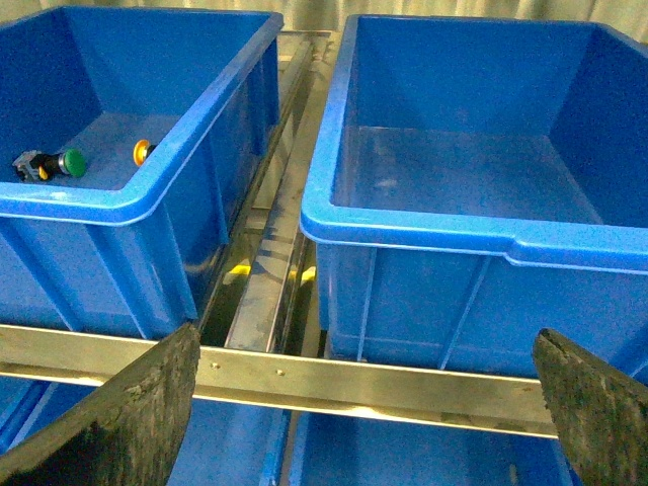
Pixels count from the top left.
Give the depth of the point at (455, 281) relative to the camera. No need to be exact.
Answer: 25 centimetres
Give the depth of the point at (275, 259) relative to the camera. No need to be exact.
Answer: 40 centimetres
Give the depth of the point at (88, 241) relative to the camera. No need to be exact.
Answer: 27 centimetres
